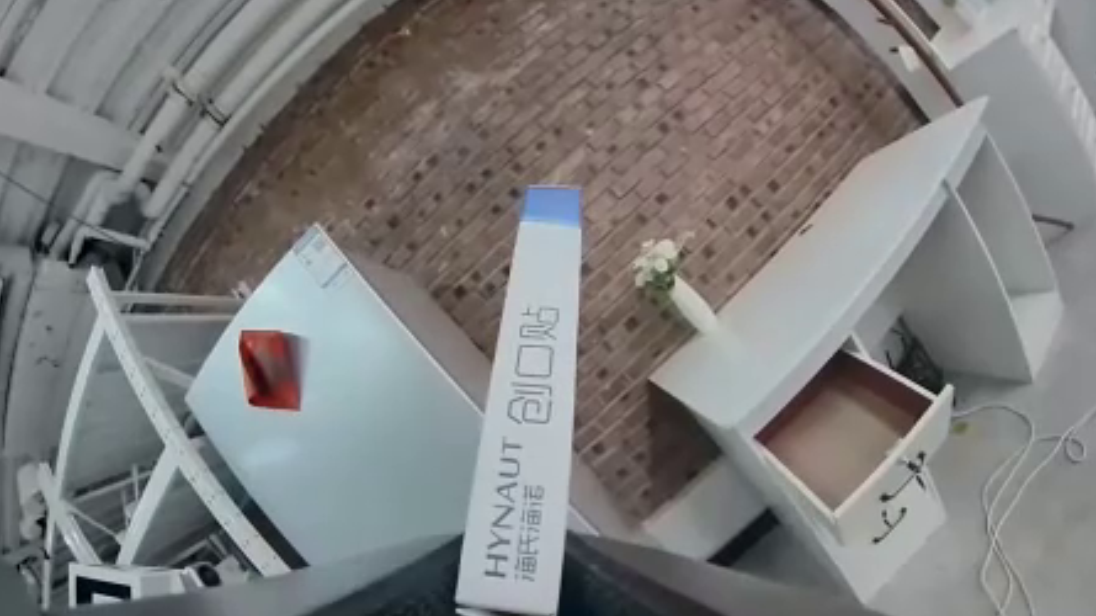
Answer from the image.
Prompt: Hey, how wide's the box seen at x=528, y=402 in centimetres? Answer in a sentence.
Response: To grasp the box seen at x=528, y=402, the gripper must open about 2.4 cm.

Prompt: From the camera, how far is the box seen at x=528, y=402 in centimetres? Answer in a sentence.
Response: From where the picture was taken, the box seen at x=528, y=402 is about 10.0 cm away.

